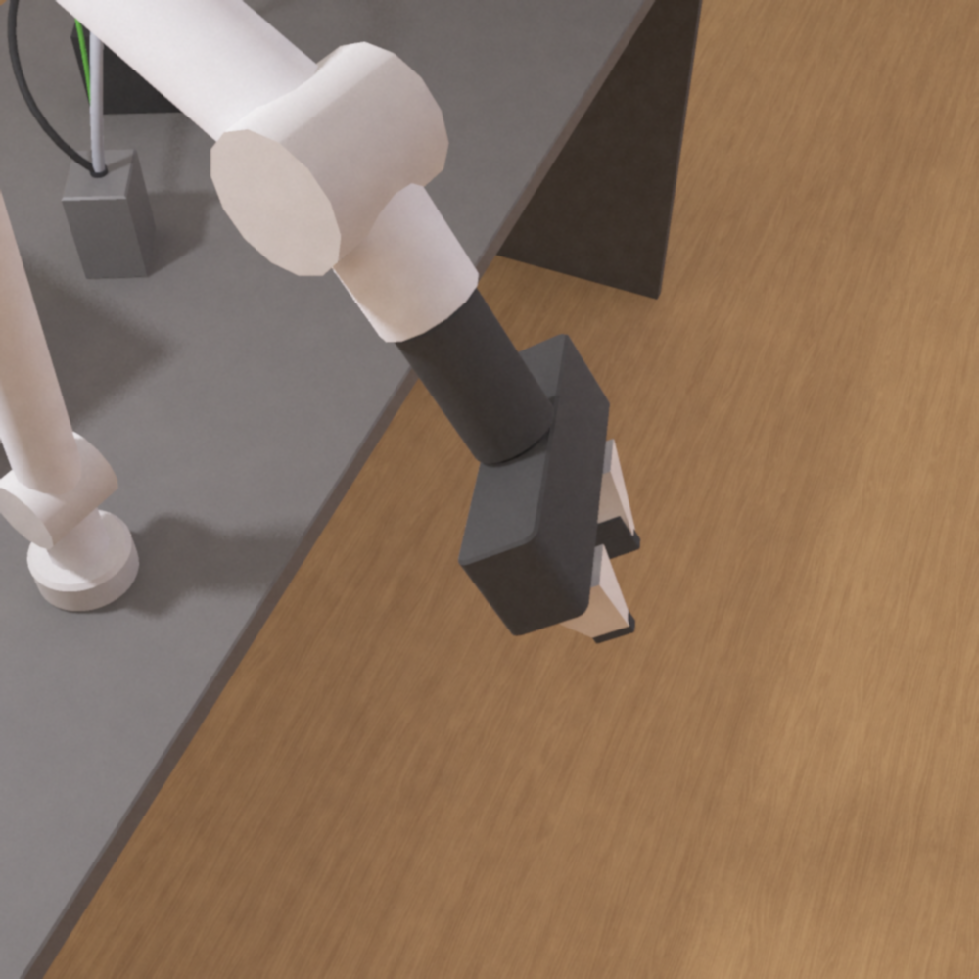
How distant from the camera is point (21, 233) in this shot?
130.6 cm

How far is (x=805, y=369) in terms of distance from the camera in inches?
86.31

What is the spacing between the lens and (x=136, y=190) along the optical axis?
1.231m

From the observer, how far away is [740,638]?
1.849 meters

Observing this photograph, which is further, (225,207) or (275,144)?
(225,207)

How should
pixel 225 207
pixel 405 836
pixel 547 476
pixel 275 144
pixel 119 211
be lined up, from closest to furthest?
pixel 275 144 < pixel 225 207 < pixel 547 476 < pixel 119 211 < pixel 405 836

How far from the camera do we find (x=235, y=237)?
130.3 centimetres

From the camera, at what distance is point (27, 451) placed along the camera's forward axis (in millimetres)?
883

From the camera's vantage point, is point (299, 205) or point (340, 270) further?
point (340, 270)

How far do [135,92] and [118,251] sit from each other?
0.275 metres

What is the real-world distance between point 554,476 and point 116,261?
0.844 metres

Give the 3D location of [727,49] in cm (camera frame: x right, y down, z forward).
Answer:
(52.2, -96.3, 281.1)

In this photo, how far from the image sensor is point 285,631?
1.853 metres

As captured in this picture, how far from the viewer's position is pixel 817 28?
2864 millimetres

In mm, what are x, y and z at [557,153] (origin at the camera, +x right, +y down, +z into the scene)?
(76, -375, 1432)

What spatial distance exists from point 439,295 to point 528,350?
12.3 centimetres

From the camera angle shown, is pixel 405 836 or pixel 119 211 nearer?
pixel 119 211

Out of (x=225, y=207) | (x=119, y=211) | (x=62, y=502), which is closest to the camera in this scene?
(x=225, y=207)

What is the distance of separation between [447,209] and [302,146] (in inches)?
35.49

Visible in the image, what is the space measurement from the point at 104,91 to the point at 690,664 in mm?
1068

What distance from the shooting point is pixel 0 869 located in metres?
0.881

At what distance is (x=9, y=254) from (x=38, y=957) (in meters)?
0.457

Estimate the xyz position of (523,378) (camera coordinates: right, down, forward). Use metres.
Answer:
(0.014, -0.046, 0.531)
